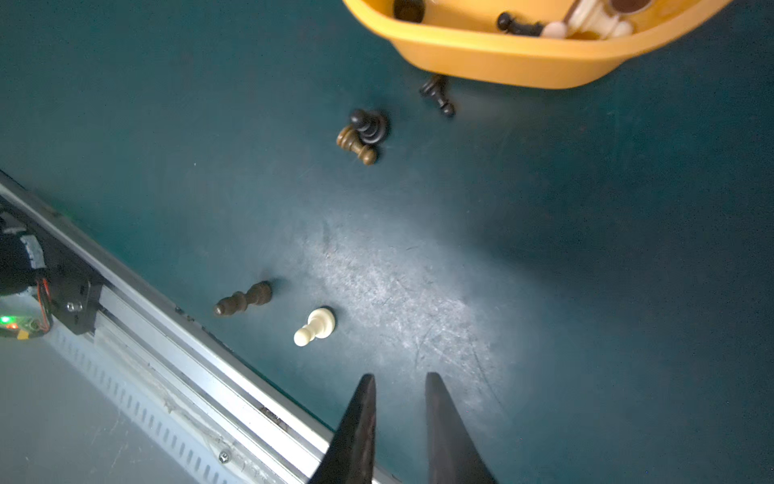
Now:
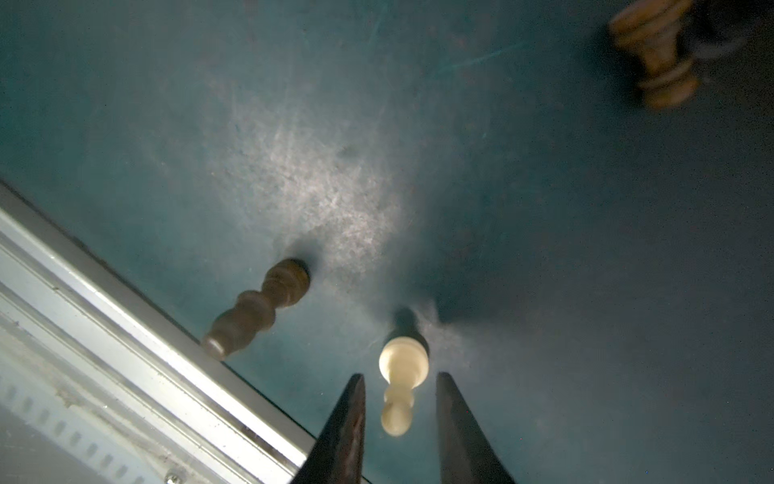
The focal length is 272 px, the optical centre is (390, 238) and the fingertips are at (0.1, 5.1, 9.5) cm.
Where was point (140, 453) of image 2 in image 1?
[205, 439]
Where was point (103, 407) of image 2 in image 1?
[187, 408]
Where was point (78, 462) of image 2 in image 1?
[175, 462]
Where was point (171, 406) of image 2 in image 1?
[220, 399]
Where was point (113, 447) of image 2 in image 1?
[192, 441]
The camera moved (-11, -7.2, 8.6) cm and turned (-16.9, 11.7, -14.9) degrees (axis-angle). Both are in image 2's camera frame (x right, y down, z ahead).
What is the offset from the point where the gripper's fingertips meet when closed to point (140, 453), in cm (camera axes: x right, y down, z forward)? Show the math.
In image 1: (205, 439)
Lens distortion: small
Without the rotation = (205, 439) rotated by (16.9, -11.7, 14.9) degrees = (106, 300)
Parallax in y = 300 - 453 = -153 px
Pixels from centre = 300 - 238 = 62 px
Depth = (focal length * move down - pixels from centre * move ahead) / parallax = (272 * (-7.2) - 62 * 8.6) / (-153) = (-1958.4 - 533.2) / (-153) = -2491.6 / (-153) = 16.3 cm
Right of the camera ≈ -15.1 cm
Down from the camera ≈ 12.1 cm
From the fingertips = (right, down, depth) - fingertips = (-15.1, 12.1, 16.3) - (0.1, 5.1, 9.5) = (-15.2, 7.0, 6.8) cm
If I closed now, would that point be between the fingertips? no
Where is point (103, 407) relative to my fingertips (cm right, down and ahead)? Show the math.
In image 1: (187, 408)
Lens distortion: small
Without the rotation = (187, 408) rotated by (16.9, -11.7, 14.9) degrees = (83, 268)
Parallax in y = 268 - 407 = -139 px
Pixels from centre = 268 - 238 = 30 px
Depth = (focal length * move down - pixels from centre * move ahead) / parallax = (272 * (-7.2) - 30 * 8.6) / (-139) = (-1958.4 - 258) / (-139) = -2216.4 / (-139) = 15.9 cm
Right of the camera ≈ -16.9 cm
Down from the camera ≈ 9.2 cm
From the fingertips = (right, down, depth) - fingertips = (-16.9, 9.2, 15.9) - (0.1, 5.1, 9.5) = (-17.0, 4.1, 6.4) cm
If I closed now, would that point be between the fingertips? no
